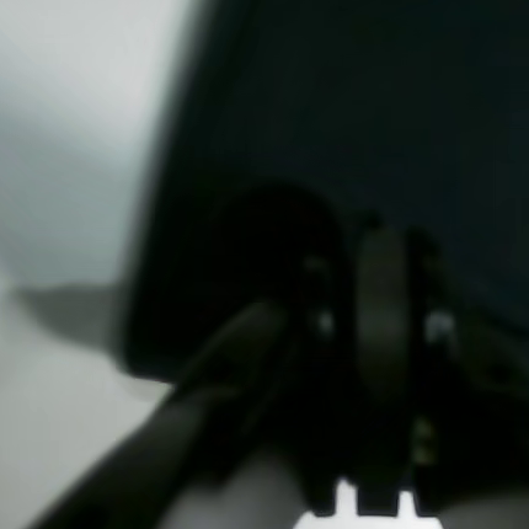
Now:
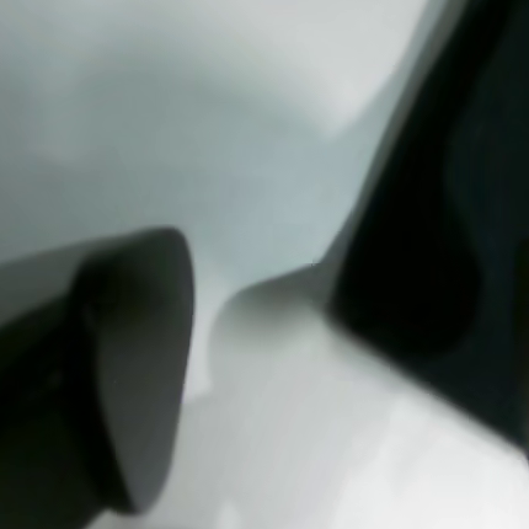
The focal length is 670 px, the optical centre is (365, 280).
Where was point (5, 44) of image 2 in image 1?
out of view
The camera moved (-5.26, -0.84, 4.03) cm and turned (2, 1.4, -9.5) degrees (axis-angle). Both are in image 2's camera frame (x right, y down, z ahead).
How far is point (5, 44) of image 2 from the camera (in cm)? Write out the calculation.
Match in image 1: out of view, so can't triangulate
Depth by eye ~ 11.0 cm
